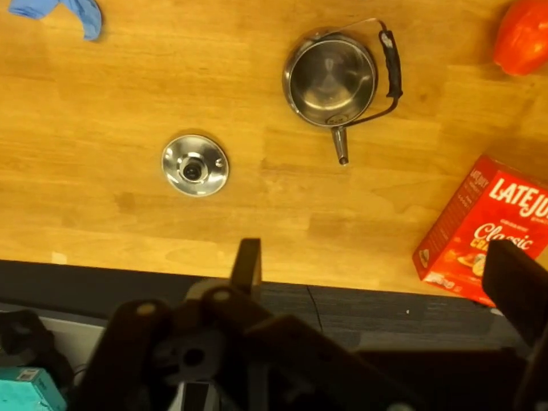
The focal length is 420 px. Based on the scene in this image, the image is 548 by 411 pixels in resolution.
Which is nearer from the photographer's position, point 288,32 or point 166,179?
point 288,32

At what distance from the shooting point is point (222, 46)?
1.735 feet

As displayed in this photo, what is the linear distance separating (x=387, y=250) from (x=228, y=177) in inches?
10.83

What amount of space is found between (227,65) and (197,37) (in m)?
0.05

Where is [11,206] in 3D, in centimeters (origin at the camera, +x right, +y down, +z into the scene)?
(-39.9, 0.1, 66.2)

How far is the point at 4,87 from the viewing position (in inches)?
22.50

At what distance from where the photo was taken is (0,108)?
1.925ft

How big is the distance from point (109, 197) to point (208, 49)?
0.27 meters

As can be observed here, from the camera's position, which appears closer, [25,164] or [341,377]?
[341,377]

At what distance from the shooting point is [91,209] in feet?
2.15

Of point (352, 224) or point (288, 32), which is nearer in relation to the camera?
point (288, 32)

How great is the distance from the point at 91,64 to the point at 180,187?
0.19m

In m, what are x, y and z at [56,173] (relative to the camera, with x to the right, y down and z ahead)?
(-0.314, -0.047, 0.628)

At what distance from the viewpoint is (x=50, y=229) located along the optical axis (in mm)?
677

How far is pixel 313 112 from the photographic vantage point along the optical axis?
1.670 feet

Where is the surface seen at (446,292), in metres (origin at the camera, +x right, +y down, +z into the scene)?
(0.280, 0.142, 0.665)

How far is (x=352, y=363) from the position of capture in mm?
81

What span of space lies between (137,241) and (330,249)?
30.6cm

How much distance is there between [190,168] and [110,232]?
186 millimetres

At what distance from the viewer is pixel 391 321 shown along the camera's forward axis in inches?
66.92

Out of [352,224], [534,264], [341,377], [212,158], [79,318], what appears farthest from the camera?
[79,318]

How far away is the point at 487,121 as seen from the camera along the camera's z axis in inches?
21.75

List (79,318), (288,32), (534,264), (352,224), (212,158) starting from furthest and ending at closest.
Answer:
(79,318) > (352,224) > (212,158) > (288,32) > (534,264)
